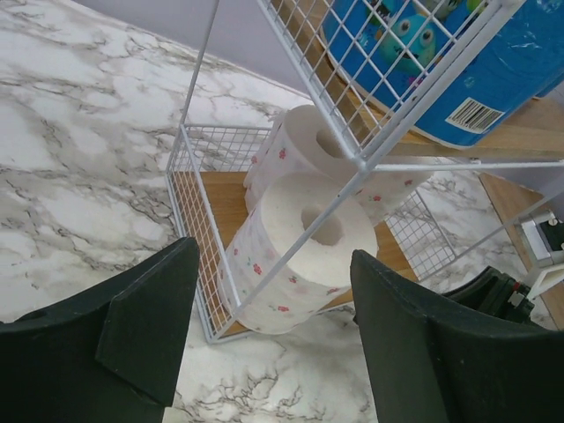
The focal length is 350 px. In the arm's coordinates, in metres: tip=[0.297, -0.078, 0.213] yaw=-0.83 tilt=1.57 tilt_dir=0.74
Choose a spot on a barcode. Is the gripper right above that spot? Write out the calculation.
Barcode: at (480, 115)
Going straight down, the gripper lands at: (177, 376)
Offset right in the picture ≈ 0.067 m
Offset up in the picture ≈ 0.048 m
Picture right, in the arm's axes = (cos(yaw), sin(yaw)) = (cos(-0.83), sin(-0.83)) = (0.675, -0.738)
Picture up, in the arm's axes = (-sin(yaw), cos(yaw)) = (0.738, 0.675)
Move = offset right · picture right + offset up · picture up = 0.067 · (0.675, -0.738) + 0.048 · (0.738, 0.675) = (0.081, -0.017) m
Target = tip + move = (0.297, -0.078) + (0.081, -0.017) = (0.378, -0.095) m
Distance to move = √(0.081² + (-0.017)²) = 0.083 m
Lined up (within 0.02 m)? 0.083 ≥ 0.02, so no
